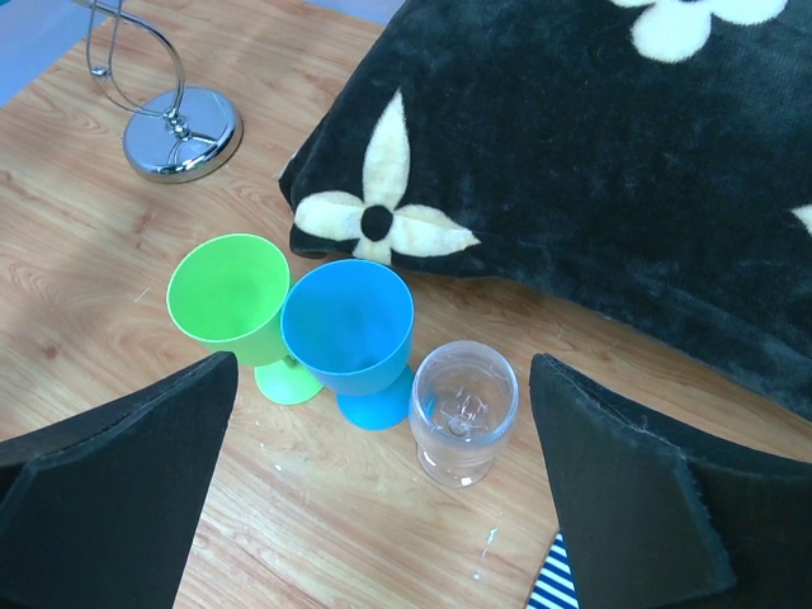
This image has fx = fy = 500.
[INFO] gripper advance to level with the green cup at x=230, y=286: 0.17 metres.
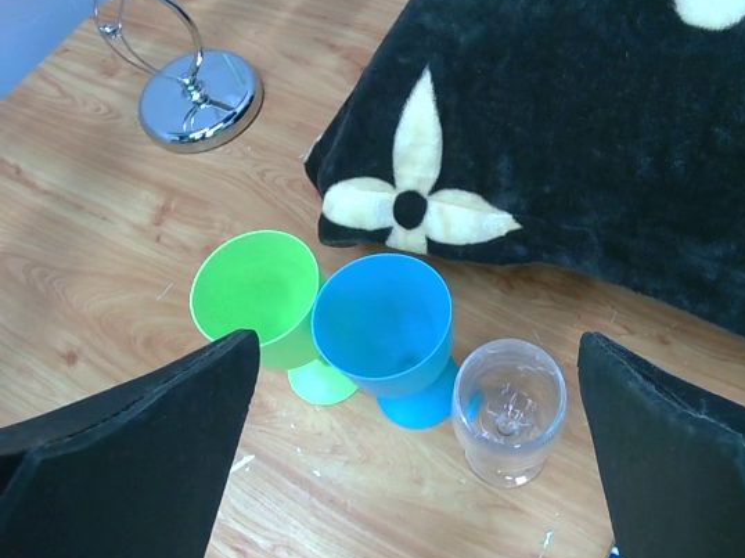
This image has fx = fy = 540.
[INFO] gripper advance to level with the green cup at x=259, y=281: 0.16 metres.
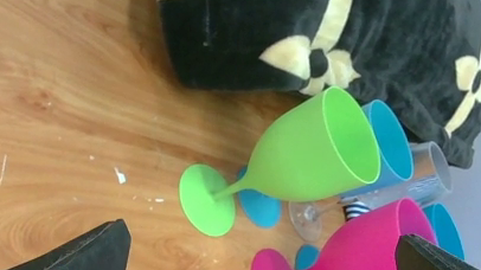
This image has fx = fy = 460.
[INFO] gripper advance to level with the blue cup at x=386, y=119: 0.27 metres.
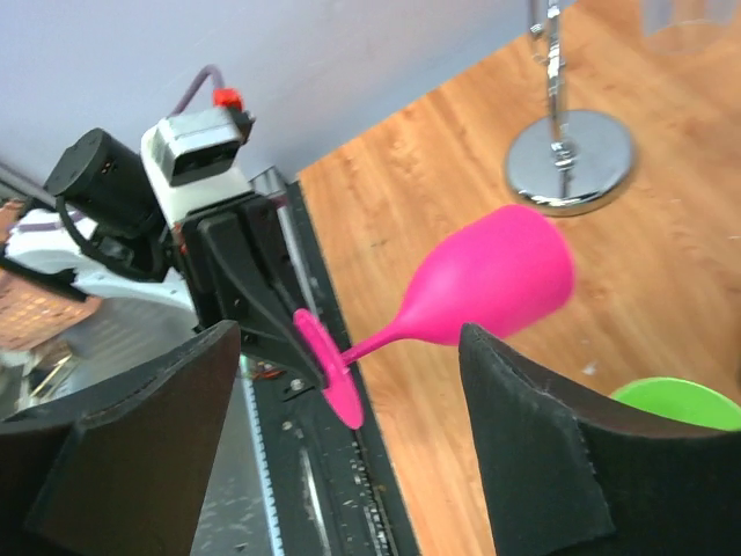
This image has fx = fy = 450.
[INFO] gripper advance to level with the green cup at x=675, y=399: 0.04 metres.
